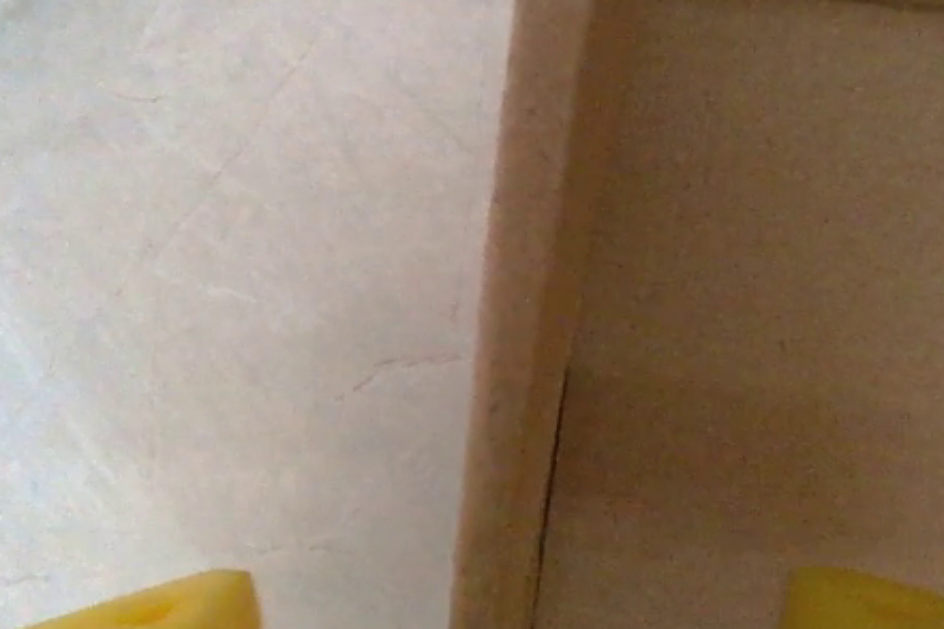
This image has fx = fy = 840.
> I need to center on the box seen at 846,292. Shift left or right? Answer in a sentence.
With the gripper as reference, the box sits to the right.
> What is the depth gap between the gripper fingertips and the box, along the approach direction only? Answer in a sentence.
Along the tool axis, the box sits beyond the tool tip by 2.3 centimetres.
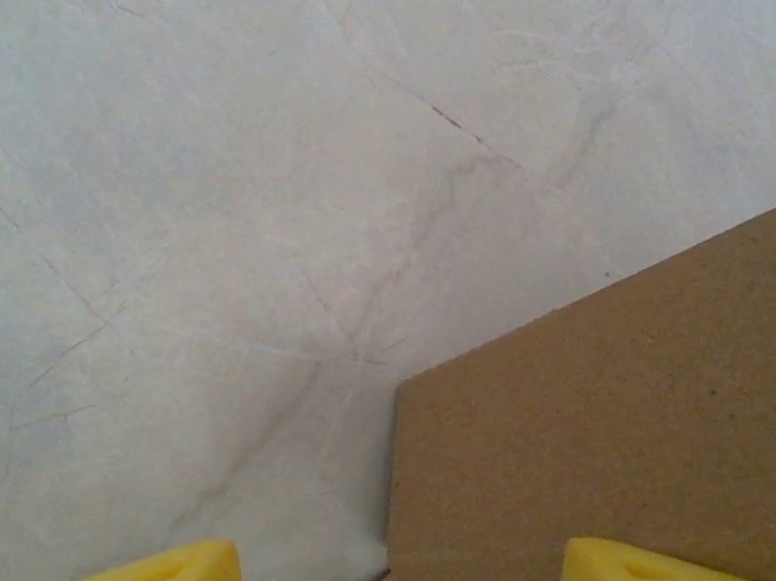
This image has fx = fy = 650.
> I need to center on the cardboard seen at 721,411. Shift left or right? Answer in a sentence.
With the gripper as reference, the cardboard seen at 721,411 sits to the right.
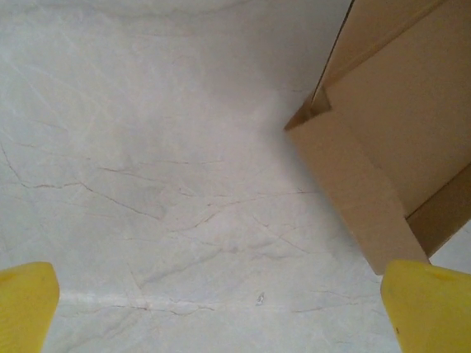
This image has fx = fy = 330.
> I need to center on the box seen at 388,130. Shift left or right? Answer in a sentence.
With the gripper as reference, the box sits to the right.
